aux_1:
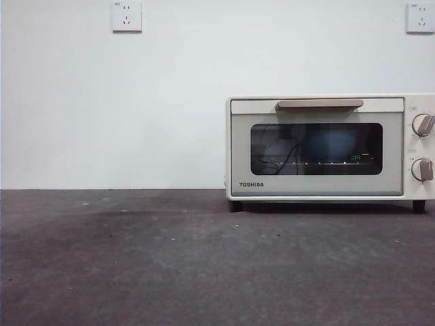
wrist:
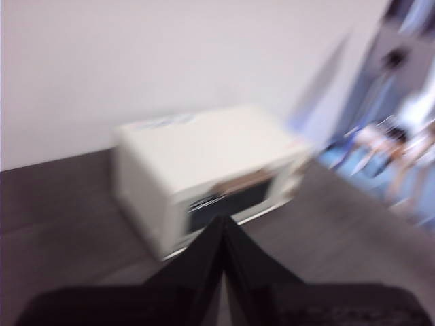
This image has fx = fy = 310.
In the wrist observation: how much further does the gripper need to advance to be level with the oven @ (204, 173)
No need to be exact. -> 380 millimeters
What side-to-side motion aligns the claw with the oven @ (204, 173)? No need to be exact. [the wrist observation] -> 31 millimeters to the left
